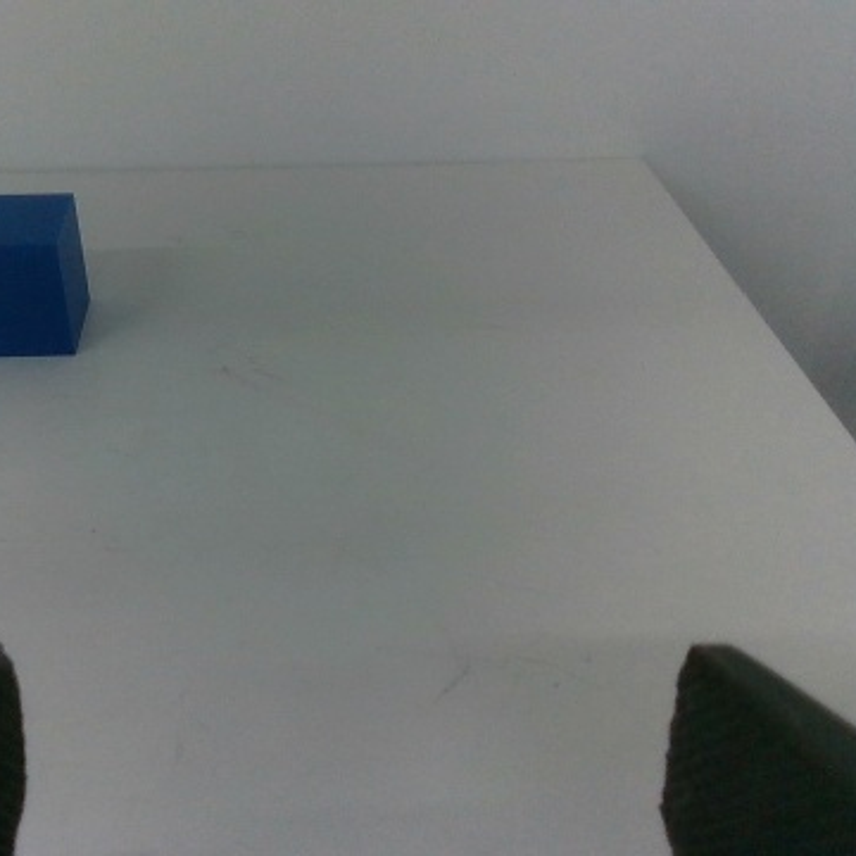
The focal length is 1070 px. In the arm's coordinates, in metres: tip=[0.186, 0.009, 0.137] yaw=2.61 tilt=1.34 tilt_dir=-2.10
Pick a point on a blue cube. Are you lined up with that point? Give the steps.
Blue cube: at (10, 277)
Going straight down, the gripper lands: below the picture
Offset right in the picture ~ -0.122 m
Offset up in the picture ~ 0.311 m
Picture right, in the arm's axes = (cos(yaw), sin(yaw)) = (cos(2.61), sin(2.61)) = (-0.862, 0.507)
Picture up, in the arm's axes = (-sin(yaw), cos(yaw)) = (-0.507, -0.862)
Move = offset right * picture right + offset up * picture up = -0.122 * (-0.862, 0.507) + 0.311 * (-0.507, -0.862) = (-0.053, -0.330) m
New position = tip + move = (0.186, 0.009) + (-0.053, -0.330) = (0.133, -0.321) m
Distance to move = sqrt((-0.053)**2 + (-0.330)**2) = 0.334 m
Lined up (within 0.02 m)? 0.334 >= 0.02, so no
